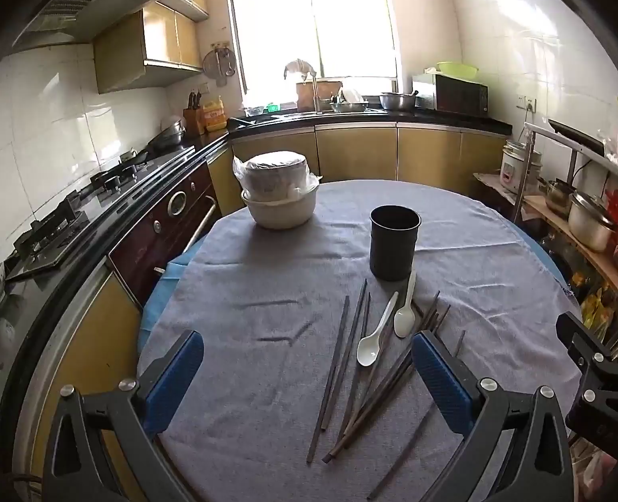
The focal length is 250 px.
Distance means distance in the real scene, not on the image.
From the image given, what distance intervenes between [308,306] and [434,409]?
235 mm

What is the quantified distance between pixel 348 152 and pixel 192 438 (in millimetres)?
1255

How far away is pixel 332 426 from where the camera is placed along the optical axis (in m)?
0.218

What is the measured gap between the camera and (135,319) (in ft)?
1.231

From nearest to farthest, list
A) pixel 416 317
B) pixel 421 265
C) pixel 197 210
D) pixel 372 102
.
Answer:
1. pixel 416 317
2. pixel 421 265
3. pixel 197 210
4. pixel 372 102

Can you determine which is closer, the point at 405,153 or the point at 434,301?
the point at 434,301

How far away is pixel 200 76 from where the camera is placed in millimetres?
1278

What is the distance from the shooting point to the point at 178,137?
3.943 feet

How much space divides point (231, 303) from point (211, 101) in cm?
158.3

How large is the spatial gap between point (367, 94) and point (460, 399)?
6.329 ft

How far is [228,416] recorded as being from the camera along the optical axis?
232mm

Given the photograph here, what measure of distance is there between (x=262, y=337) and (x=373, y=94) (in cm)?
182.7

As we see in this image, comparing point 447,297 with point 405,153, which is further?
point 405,153

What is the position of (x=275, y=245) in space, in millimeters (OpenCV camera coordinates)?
(-70, -11, 510)

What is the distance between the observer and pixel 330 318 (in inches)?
13.54

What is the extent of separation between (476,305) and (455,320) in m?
0.054

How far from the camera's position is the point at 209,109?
4.531 ft

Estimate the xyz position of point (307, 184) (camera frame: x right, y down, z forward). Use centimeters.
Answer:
(-0.4, -14.5, 52.3)

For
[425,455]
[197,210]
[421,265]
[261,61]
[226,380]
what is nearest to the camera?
[425,455]

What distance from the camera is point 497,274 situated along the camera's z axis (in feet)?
1.187

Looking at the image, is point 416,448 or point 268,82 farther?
point 268,82

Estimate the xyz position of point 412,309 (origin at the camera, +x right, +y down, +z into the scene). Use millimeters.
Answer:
(156, 86, 339)

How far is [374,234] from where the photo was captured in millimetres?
368
